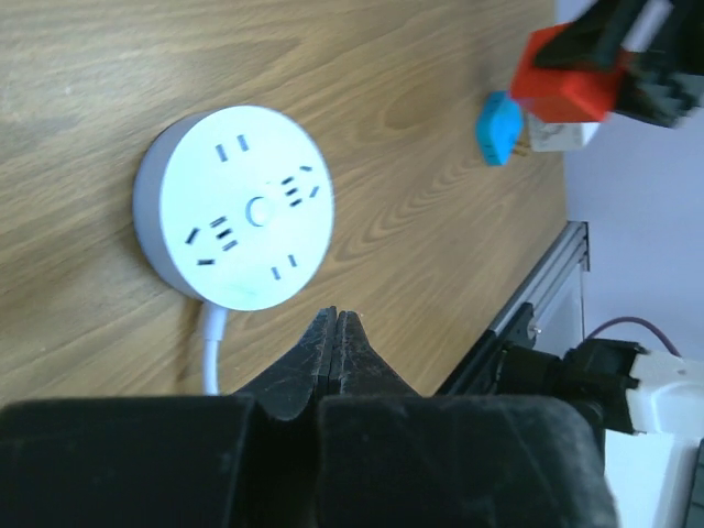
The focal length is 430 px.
depth of the round socket at [235, 209]
(a) 439 mm
(b) 202 mm
(b) 202 mm
Could you estimate how far point [135, 208] is from the camera?
(a) 92 mm
(b) 192 mm
(b) 192 mm
Range to point [43, 509]?
(a) 9 mm
(b) 29 mm
(c) 16 mm
(d) 52 mm
(b) 29 mm
